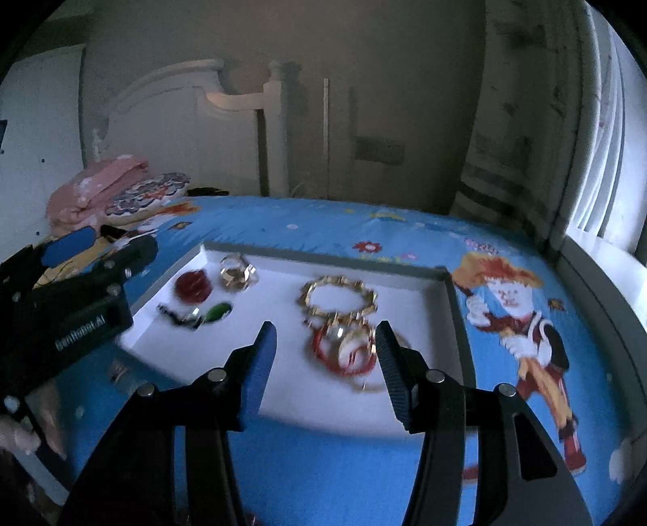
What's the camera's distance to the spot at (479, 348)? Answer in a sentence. I'd say 195 millimeters.
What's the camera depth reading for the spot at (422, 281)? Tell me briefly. Depth: 248 millimeters.
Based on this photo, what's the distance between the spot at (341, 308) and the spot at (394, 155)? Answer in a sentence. I get 769 millimeters.
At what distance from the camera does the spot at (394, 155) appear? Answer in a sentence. The spot at (394, 155) sits about 820 millimeters away.
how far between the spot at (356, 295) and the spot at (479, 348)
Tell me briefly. ~136 millimeters
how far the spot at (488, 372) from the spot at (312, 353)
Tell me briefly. Straight line: 157 millimeters.
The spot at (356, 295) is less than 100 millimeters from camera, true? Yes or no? No.
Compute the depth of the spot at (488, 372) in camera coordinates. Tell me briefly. Approximately 172 millimeters.
